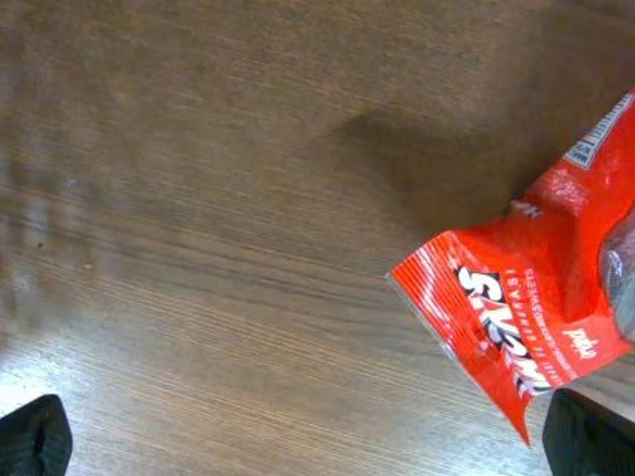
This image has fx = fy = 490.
(1) How far would I have to move to get from the point at (38,394) to the point at (30,229) in a straight line, in meters? Use a full sentence.
Solution: A straight line from the point at (38,394) to the point at (30,229) would be 0.100 metres long.
(2) How far would I have to move to get from the point at (44,293) to the point at (466,396) in a straight line, in meters? Use a full sentence.
Solution: A straight line from the point at (44,293) to the point at (466,396) would be 0.236 metres long.
(3) How far would I have to move to get from the point at (507,97) to the point at (611,475) in a straight line, in meters? Use a full sentence.
Solution: A straight line from the point at (507,97) to the point at (611,475) would be 0.182 metres long.
(4) Along the viewing direction, how far away is the point at (611,475), in meters? Use a full sentence.
Solution: The picture puts the point at (611,475) at a depth of 0.075 metres.
